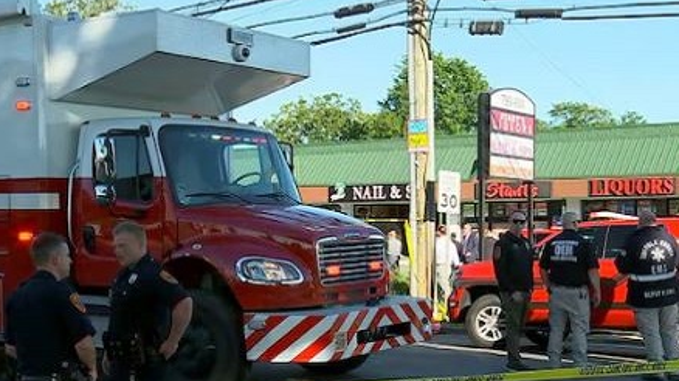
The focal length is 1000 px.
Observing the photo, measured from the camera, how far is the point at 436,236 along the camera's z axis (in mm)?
18023

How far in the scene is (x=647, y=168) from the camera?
29535 millimetres

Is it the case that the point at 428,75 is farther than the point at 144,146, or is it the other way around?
the point at 428,75

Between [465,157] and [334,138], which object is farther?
[334,138]

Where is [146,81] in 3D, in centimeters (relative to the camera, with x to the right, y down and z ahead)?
(-187, -106, 978)

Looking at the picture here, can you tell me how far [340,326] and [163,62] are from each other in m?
3.06

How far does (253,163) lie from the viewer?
9.71 metres

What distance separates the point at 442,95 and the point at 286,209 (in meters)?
63.8

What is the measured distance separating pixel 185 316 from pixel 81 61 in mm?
4802

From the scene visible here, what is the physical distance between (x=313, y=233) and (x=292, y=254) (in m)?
0.27

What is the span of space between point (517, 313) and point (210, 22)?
4.42 metres

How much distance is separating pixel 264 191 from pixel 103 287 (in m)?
1.73

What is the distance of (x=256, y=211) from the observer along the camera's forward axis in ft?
29.1

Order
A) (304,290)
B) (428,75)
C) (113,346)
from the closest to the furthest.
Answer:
(113,346) → (304,290) → (428,75)

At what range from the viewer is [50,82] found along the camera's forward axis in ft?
31.3

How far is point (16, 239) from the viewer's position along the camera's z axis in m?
9.52

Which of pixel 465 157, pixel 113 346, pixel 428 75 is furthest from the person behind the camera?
pixel 465 157

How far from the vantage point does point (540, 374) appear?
22.2 ft

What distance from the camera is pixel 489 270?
1301 cm

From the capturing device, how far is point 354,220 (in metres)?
9.40

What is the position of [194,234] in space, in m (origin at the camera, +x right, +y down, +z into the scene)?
(-1.26, 0.38, 8.72)

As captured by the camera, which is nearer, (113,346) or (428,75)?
(113,346)

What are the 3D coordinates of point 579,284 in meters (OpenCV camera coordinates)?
(2.48, 0.97, 10.25)
